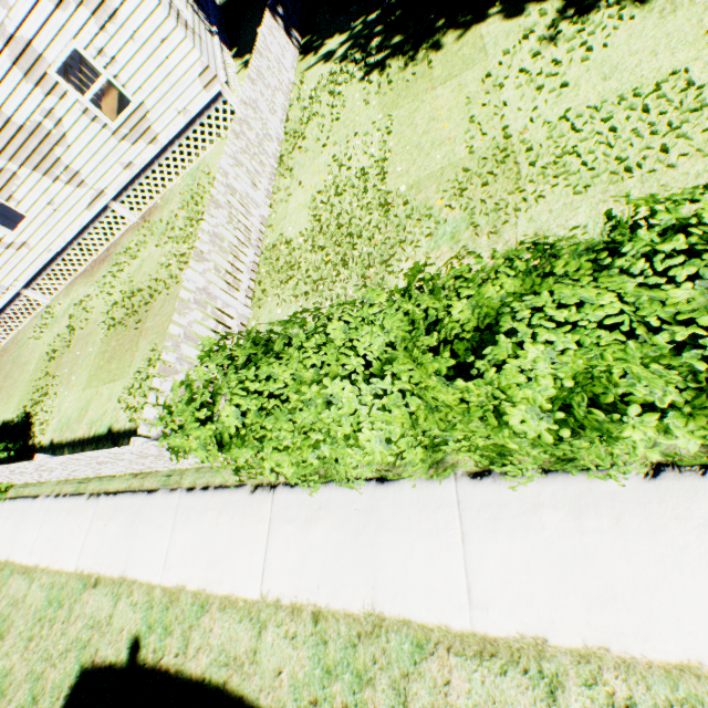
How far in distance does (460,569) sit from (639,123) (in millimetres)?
4964

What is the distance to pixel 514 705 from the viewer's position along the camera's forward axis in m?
2.47

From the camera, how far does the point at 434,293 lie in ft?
7.57

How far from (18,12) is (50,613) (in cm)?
1200

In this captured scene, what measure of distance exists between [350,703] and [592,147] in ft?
19.9

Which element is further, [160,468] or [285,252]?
[285,252]

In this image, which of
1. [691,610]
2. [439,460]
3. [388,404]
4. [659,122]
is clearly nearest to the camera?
[388,404]

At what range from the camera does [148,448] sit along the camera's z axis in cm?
410

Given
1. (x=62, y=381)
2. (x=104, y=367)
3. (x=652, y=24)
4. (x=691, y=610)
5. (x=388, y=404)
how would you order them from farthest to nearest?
(x=62, y=381), (x=104, y=367), (x=652, y=24), (x=691, y=610), (x=388, y=404)

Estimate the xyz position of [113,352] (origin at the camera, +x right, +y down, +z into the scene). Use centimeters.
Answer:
(-577, -4, 849)

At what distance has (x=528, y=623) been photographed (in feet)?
8.57

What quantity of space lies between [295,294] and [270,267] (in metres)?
1.12

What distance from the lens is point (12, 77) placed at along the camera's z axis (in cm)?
847

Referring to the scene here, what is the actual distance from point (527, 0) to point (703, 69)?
3535 mm

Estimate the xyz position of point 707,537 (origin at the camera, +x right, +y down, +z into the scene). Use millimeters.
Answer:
(2326, 1205, 2330)

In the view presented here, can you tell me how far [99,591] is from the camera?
5152 mm

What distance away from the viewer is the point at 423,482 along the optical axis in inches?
134

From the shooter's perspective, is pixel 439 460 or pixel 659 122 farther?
pixel 659 122

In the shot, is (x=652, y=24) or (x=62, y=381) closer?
(x=652, y=24)

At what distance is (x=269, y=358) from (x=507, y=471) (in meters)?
2.13

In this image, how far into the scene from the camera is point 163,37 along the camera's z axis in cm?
862

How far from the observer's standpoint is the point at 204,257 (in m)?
5.51

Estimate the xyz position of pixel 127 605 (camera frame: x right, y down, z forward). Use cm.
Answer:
(-303, 337, 474)
